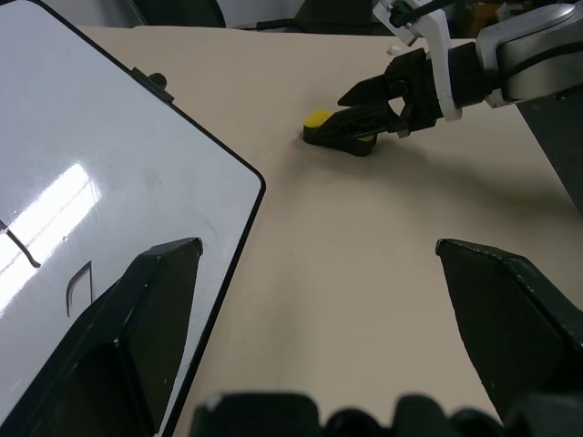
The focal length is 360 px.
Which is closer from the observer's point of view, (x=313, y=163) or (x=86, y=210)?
(x=86, y=210)

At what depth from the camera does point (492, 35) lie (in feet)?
0.805

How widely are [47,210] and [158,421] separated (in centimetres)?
12.6

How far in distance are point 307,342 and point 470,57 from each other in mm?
227

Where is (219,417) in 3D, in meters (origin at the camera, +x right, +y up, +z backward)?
(-0.010, -0.027, -0.049)

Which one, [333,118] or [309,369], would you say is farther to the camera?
[333,118]

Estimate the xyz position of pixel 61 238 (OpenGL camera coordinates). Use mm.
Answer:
(-100, -8, -154)

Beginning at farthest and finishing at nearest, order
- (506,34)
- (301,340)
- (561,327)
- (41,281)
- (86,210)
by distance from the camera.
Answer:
(506,34) → (301,340) → (86,210) → (41,281) → (561,327)

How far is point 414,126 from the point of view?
29.4 centimetres

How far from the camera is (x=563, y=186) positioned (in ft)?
0.980

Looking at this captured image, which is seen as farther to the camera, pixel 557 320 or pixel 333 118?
pixel 333 118

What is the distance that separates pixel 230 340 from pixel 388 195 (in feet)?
0.556

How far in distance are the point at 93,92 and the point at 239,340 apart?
0.161 meters

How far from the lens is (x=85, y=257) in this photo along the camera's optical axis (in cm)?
15.7

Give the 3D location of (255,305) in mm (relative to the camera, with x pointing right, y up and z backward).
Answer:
(-21, -50, -211)

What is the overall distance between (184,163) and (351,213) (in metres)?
0.127

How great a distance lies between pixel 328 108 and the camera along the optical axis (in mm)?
381

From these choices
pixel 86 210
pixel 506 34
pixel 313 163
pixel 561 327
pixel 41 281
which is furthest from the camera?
pixel 313 163

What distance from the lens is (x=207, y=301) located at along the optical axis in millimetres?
184

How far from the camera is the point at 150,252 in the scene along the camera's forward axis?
80mm

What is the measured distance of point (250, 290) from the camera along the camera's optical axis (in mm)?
218

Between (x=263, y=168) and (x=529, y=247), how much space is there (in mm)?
209

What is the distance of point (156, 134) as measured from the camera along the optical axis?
0.708 feet
